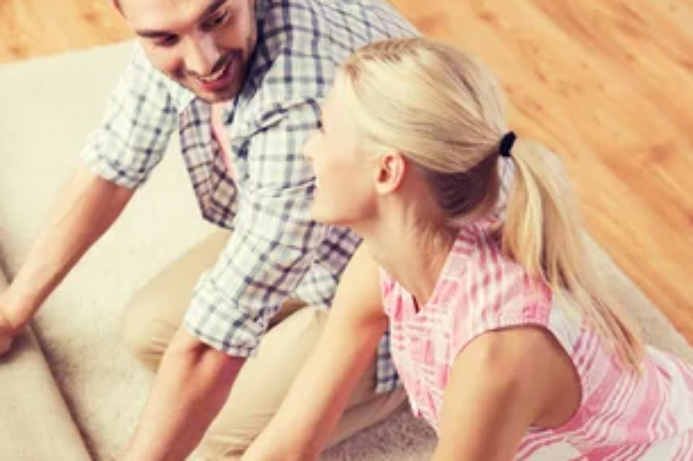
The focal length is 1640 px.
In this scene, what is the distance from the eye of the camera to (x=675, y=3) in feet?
11.2

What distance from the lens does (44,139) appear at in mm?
2997

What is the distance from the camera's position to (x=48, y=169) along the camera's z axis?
115 inches

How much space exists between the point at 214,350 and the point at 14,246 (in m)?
0.86

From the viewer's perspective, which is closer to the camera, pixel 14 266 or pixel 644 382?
pixel 644 382

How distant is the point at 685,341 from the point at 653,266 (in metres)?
0.20

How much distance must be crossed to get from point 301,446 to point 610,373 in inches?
14.2

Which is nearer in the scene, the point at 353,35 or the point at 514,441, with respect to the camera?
the point at 514,441

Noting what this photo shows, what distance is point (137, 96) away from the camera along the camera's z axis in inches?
87.4

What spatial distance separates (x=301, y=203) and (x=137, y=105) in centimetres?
39

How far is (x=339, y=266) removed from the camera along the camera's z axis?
221 cm

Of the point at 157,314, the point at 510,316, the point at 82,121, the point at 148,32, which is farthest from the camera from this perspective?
the point at 82,121

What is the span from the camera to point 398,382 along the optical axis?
7.64 feet

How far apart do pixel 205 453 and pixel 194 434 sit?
0.36 m

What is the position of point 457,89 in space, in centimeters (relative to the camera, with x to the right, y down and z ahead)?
(11, -14, 159)

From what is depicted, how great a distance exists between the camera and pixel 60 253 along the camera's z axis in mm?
2323

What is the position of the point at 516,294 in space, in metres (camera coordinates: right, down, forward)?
(0.17, 0.06, 1.64)

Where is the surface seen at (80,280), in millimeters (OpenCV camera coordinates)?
(-433, 82, 2679)

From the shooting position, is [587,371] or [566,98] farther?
[566,98]

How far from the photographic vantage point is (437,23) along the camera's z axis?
3350 millimetres

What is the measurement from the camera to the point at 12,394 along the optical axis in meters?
2.22

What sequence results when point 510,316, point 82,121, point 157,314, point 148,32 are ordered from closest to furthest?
point 510,316, point 148,32, point 157,314, point 82,121

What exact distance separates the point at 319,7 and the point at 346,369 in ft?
1.62
